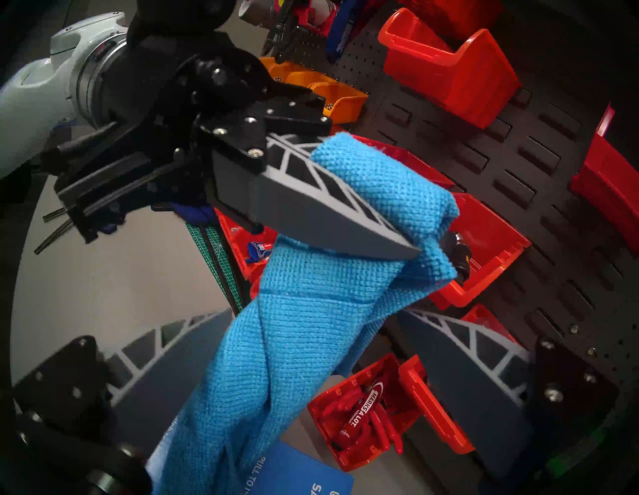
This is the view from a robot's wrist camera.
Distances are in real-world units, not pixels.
> how far between the spot at x=328, y=22 and the spot at x=290, y=288
A rough figure will do.
56 centimetres.
> closer to camera: the spot at x=548, y=256 or the spot at x=328, y=22?
The spot at x=548, y=256.
> I need to know which is nearer the camera, the spot at x=280, y=15 or the spot at x=293, y=309.
The spot at x=293, y=309.
> depth of the spot at x=290, y=288
A rough figure will do.
10 centimetres.
> Please report the distance between the lens and the spot at x=522, y=82. A rough figure will do.
24 centimetres.
> How far from the camera would you say the spot at x=203, y=308 is? A rough figure will do.
50 centimetres.
> Measure the straight-line distance from the spot at x=522, y=82 to the spot at x=293, y=309. A rough figure will do.
38 centimetres.
> how far the spot at x=548, y=256 from the spot at x=280, y=15
A rough figure will do.
58 centimetres.
